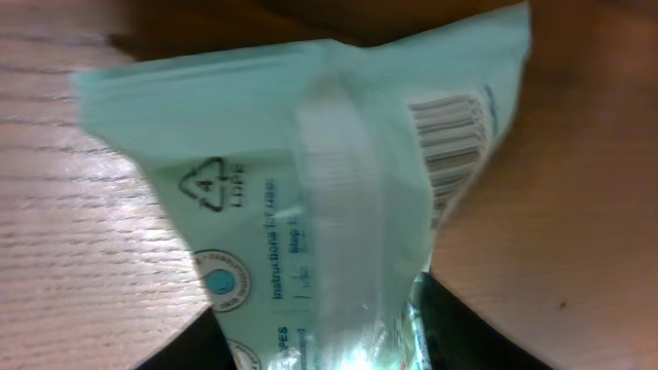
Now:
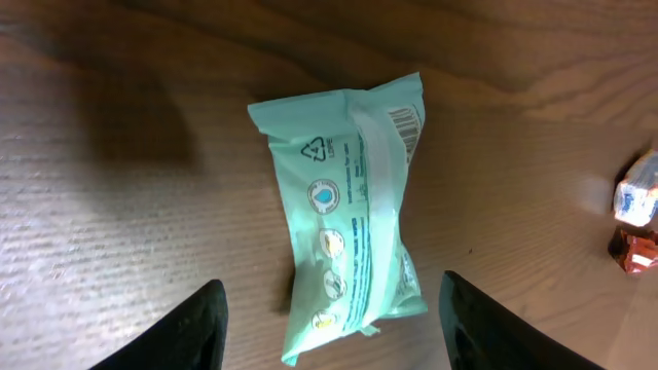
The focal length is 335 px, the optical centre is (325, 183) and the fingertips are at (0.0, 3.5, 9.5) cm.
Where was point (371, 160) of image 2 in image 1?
[324, 229]
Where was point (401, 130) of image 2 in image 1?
[433, 152]
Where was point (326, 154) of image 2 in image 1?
[226, 199]
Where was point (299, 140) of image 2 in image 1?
[175, 158]
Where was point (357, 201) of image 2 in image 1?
[293, 298]
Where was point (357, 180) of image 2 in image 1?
[294, 259]
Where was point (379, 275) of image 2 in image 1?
out of view
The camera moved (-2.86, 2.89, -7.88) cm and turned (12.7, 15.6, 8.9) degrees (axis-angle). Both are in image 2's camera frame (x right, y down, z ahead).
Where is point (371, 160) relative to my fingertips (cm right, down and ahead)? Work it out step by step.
Match in image 1: (324, 229)
Lens distortion: small
Corrected for the turn = (324, 229) rotated by (-12.7, -15.6, -8.9) degrees = (242, 319)
Shift in y = 319 − 160 = 159 px
Pixels from centre = 319 − 183 = 136 px
Depth = (focal length × move down − pixels from centre × move ahead) ÷ shift = (335 × 2.89 − 136 × (-7.88)) ÷ 159 = (968.15 − (-1071.68)) ÷ 159 = 2039.83 ÷ 159 = 12.8 cm
Right of the camera = (x − centre x) × depth ÷ focal length = (371 − 325) × 12.8 ÷ 335 = 1.8 cm
Down from the camera = (y − centre y) × depth ÷ focal length = (160 − 183) × 12.8 ÷ 335 = -0.9 cm
Offset = (right, down, depth) − fingertips = (1.8, -0.9, 12.8) − (0.0, 3.5, 9.5) = (1.8, -4.4, 3.3) cm
Between the fingers? no
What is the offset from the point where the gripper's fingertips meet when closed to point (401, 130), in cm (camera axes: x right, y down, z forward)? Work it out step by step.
Match in image 1: (433, 152)
Lens distortion: small
Corrected for the turn = (433, 152) rotated by (-12.7, -15.6, -8.9) degrees = (338, 218)
Shift in y = 218 − 130 = 88 px
Pixels from centre = 218 − 183 = 35 px
Depth = (focal length × move down − pixels from centre × move ahead) ÷ shift = (335 × 2.89 − 35 × (-7.88)) ÷ 88 = (968.15 − (-275.8)) ÷ 88 = 1243.95 ÷ 88 = 14.1 cm
Right of the camera = (x − centre x) × depth ÷ focal length = (401 − 325) × 14.1 ÷ 335 = 3.2 cm
Down from the camera = (y − centre y) × depth ÷ focal length = (130 − 183) × 14.1 ÷ 335 = -2.2 cm
Offset = (right, down, depth) − fingertips = (3.2, -2.2, 14.1) − (0.0, 3.5, 9.5) = (3.2, -5.7, 4.6) cm
Between the fingers? no
